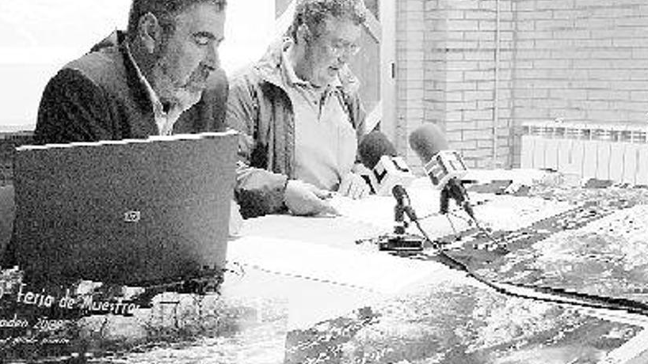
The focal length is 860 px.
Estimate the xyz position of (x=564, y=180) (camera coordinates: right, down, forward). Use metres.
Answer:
(0.78, 0.00, 2.79)

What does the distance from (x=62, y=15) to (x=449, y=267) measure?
8.28 ft

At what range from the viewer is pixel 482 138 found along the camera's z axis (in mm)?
5117

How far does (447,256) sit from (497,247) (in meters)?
0.15

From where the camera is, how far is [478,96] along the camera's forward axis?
5081mm

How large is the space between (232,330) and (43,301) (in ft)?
0.86

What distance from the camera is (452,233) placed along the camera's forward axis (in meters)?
2.04

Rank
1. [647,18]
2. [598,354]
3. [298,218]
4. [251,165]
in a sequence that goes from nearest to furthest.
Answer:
[598,354], [298,218], [251,165], [647,18]

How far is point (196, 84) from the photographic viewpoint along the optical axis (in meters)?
1.99

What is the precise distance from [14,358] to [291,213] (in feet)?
4.15

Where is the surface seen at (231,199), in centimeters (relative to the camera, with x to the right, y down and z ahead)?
(-17, 3, 156)

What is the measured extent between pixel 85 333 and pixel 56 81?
78 centimetres

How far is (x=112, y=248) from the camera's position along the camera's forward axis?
132 centimetres

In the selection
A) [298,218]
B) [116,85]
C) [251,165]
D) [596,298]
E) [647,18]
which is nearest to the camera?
[596,298]

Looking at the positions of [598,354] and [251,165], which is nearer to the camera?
[598,354]

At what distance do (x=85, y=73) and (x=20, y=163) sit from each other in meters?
0.64

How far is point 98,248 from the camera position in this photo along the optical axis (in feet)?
4.27

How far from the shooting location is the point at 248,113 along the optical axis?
2.65 meters

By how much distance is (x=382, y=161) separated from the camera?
2.06m

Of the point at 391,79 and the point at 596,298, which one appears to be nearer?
the point at 596,298

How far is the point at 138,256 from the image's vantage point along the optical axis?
1356 millimetres

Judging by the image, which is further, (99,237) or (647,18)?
(647,18)

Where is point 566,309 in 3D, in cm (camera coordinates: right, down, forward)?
(40, 21, 140)
